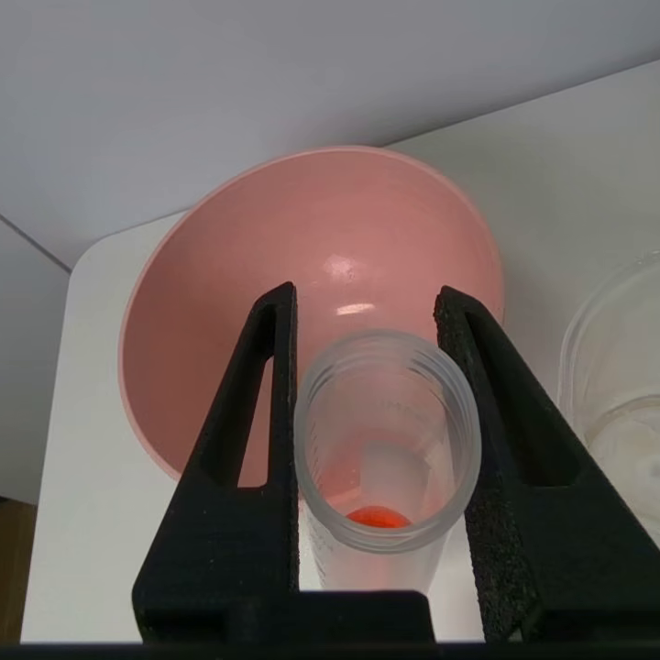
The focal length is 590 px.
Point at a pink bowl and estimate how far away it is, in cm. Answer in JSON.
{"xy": [344, 221], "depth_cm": 26.6}
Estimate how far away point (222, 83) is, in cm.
29.3
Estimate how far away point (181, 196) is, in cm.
35.9
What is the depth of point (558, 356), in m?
0.257
